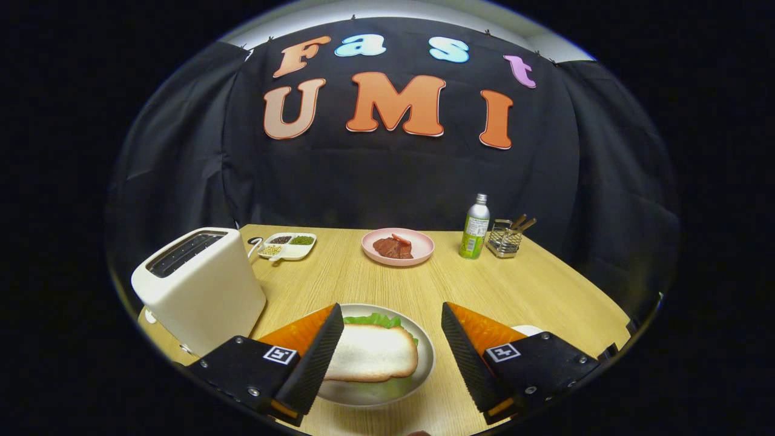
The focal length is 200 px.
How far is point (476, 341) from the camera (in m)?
0.083
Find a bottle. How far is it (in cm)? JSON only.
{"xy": [477, 220], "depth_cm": 49.1}
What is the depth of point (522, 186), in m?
0.743
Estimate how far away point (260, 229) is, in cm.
65.4
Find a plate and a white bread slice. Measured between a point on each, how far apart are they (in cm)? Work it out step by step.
Plate: at (424, 246), depth ≈ 58.4 cm
White bread slice: at (375, 353), depth ≈ 20.3 cm
Gap in the image plane ≈ 16.5 cm
Depth gap = 58.4 − 20.3 = 38.1 cm
Total distance = √(gap in the image plane² + depth gap²) = √(16.5² + 38.1²) = 41.5 cm
